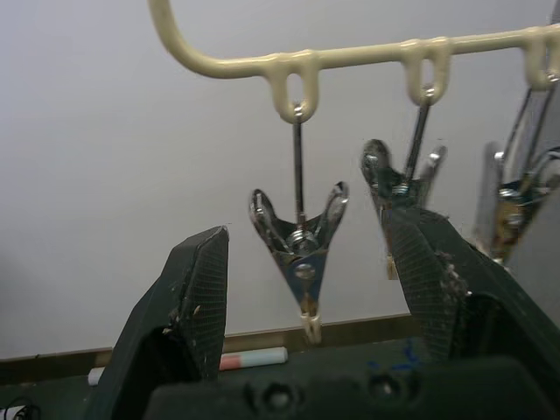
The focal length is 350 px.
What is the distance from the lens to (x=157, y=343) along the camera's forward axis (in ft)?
0.21

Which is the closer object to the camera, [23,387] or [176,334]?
[176,334]

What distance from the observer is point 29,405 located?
0.92 metres

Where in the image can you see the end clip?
(299,237)

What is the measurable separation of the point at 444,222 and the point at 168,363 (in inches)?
2.74

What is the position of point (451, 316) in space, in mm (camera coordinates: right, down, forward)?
(33, 21, 67)

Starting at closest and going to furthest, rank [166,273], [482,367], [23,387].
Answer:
[482,367] → [166,273] → [23,387]

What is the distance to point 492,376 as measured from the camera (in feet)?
0.18

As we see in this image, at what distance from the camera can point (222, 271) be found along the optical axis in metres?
0.10

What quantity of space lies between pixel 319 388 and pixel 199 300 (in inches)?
1.24

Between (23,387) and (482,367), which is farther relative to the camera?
(23,387)

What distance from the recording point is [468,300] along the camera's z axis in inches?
2.51

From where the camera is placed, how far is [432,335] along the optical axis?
0.245ft

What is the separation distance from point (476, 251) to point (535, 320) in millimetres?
17

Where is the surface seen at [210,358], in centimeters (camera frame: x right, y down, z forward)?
(-1.6, 3.2, 7.6)

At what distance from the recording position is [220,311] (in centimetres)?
8.7

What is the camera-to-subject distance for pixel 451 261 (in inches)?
2.77

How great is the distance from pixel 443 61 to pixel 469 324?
0.15 m
